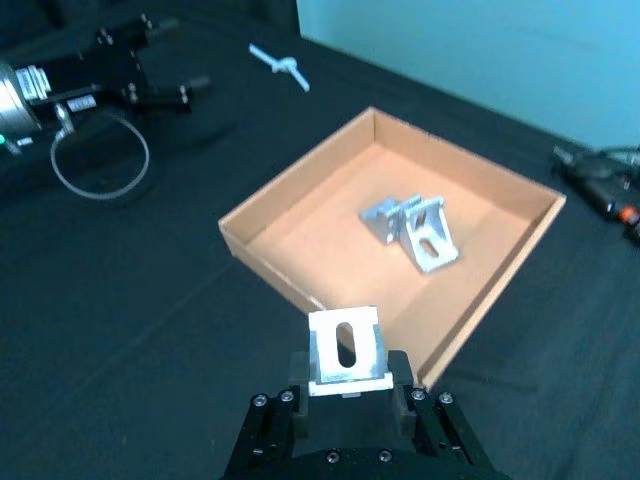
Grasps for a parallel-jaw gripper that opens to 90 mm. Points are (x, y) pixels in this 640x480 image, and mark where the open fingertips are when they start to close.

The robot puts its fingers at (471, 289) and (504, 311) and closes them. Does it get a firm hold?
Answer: Yes

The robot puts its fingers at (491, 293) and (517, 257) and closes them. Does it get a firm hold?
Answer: No

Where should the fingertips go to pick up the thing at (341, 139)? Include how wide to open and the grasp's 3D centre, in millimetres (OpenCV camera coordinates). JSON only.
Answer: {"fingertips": [[471, 284], [510, 308]], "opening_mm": 33, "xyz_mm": [131, 42, 299]}

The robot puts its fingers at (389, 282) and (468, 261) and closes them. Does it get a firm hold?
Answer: No

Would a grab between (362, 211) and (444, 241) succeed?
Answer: No

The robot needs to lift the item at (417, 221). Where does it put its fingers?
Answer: [[373, 240], [448, 219]]

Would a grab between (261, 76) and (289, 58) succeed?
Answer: Yes

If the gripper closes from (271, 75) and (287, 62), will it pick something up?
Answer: Yes

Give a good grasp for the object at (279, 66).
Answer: [[250, 73], [272, 54]]

